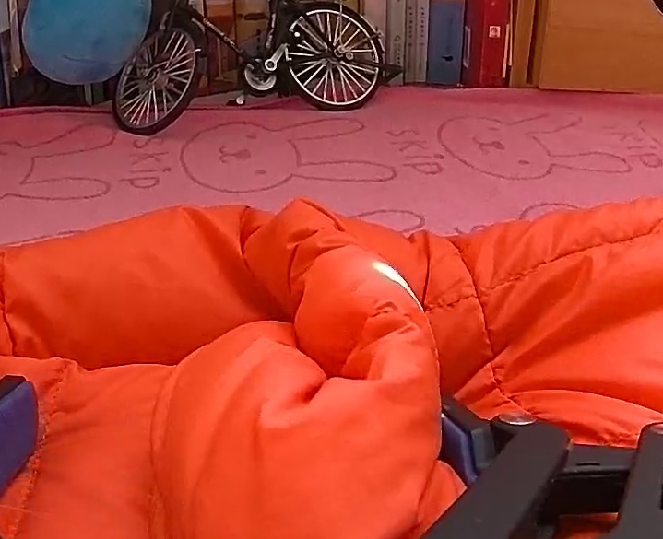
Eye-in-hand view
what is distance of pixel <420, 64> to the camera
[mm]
about 422 mm
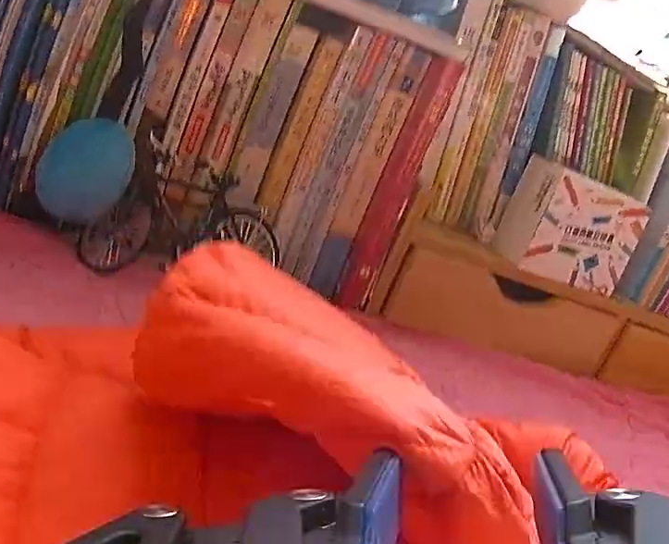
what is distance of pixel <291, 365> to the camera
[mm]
about 183 mm
